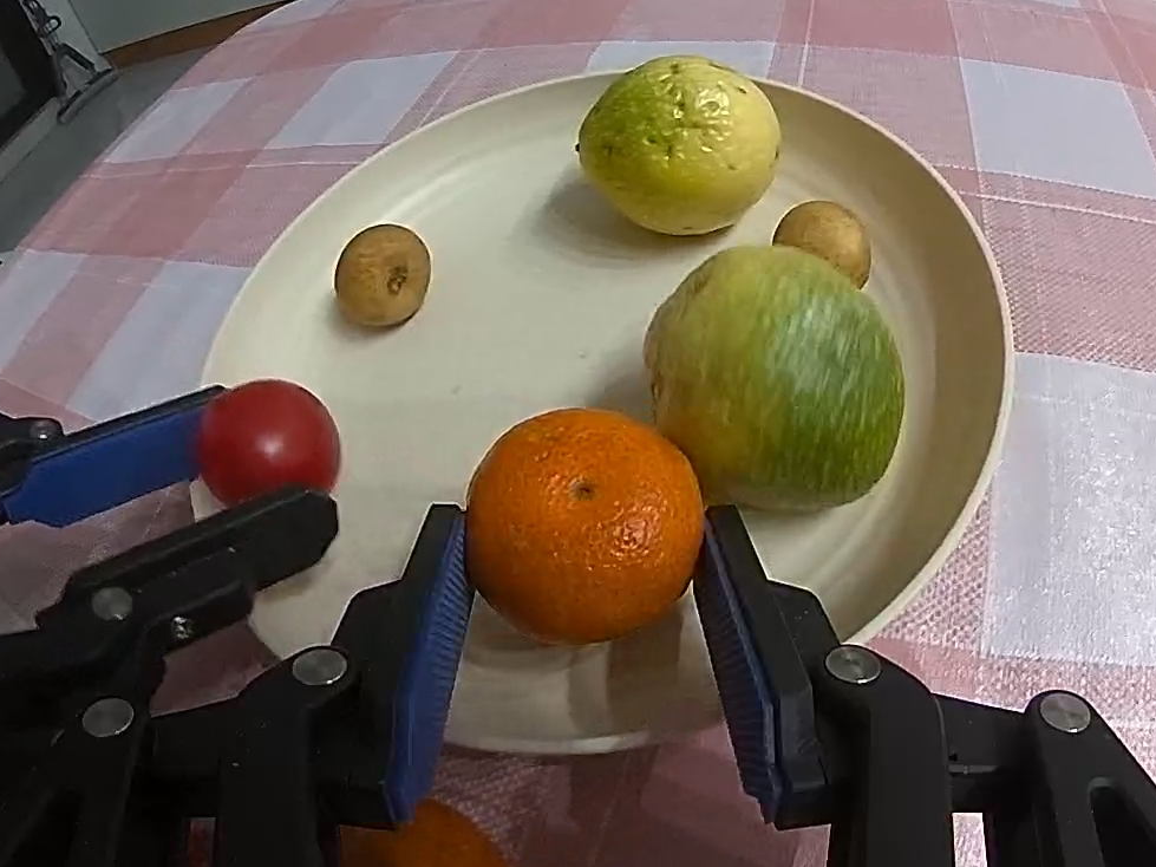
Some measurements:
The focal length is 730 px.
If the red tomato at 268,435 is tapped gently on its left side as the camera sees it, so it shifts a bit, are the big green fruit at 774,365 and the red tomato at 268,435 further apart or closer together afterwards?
closer together
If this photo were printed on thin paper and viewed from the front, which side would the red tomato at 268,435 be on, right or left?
left
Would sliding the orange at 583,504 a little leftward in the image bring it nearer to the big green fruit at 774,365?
no
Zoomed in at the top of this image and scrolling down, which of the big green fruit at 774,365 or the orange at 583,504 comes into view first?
the big green fruit
